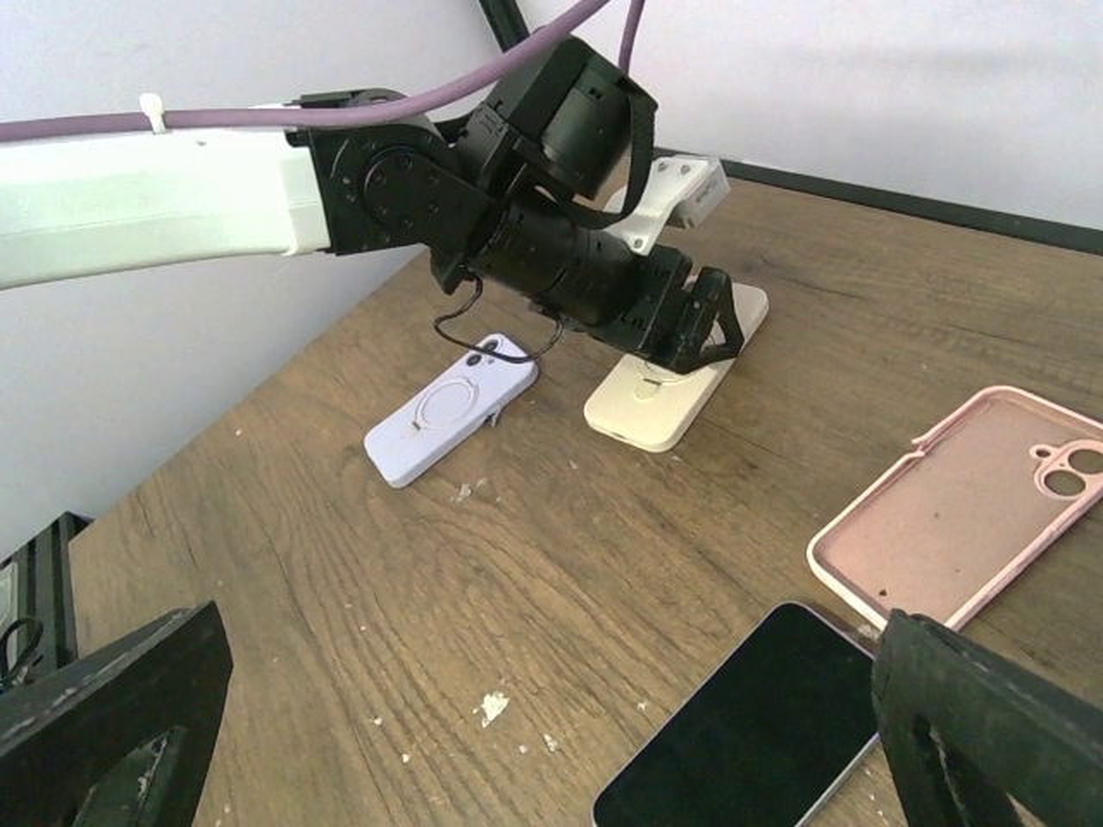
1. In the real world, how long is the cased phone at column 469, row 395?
Looks like 0.137 m.
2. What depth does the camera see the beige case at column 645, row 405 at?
About 0.465 m.
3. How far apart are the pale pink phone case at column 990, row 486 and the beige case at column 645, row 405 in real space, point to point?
About 0.206 m apart.
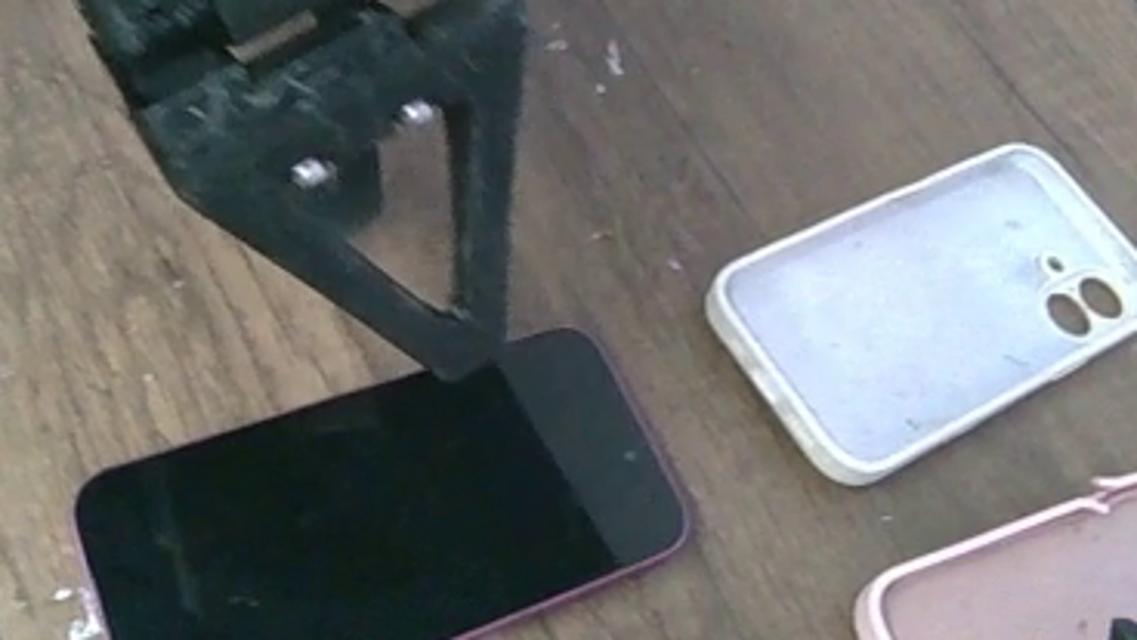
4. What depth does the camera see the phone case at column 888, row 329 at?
About 0.372 m.
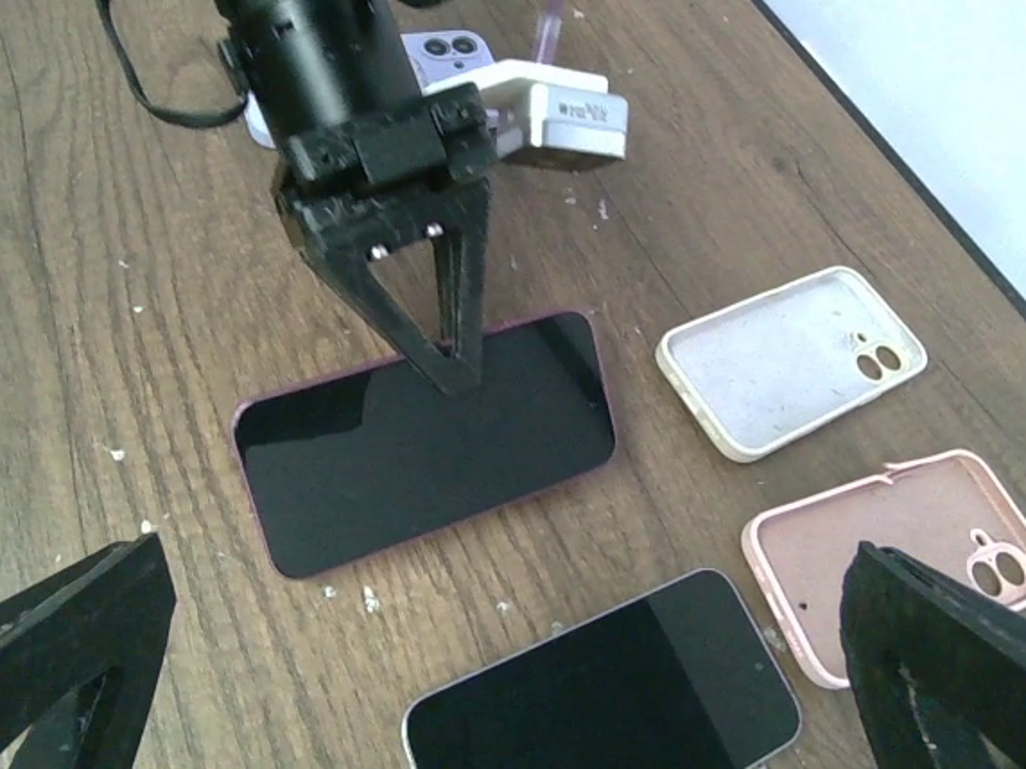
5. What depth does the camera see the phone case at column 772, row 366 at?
About 0.367 m.
